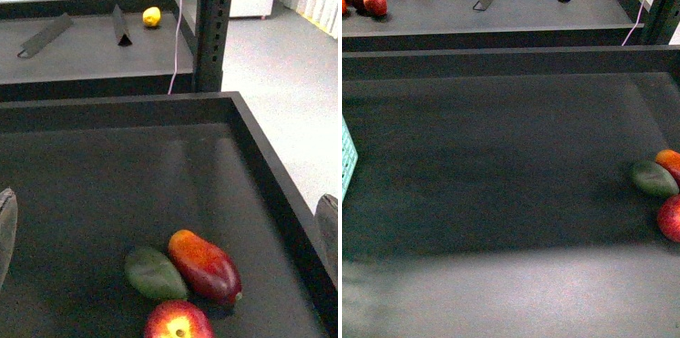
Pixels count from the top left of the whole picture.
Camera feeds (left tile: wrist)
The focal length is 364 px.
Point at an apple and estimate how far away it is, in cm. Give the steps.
Location: (179, 321)
Endpoints: (148, 319), (207, 319)
Span in pixels = 207 - 148 = 59 px
Actual span ≈ 6.9 cm
Depth = focal length * actual span / span in pixels = 364 * 6.9 / 59 = 42.6 cm
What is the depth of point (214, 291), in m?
0.467
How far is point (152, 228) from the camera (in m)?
0.596
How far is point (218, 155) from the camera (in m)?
0.762
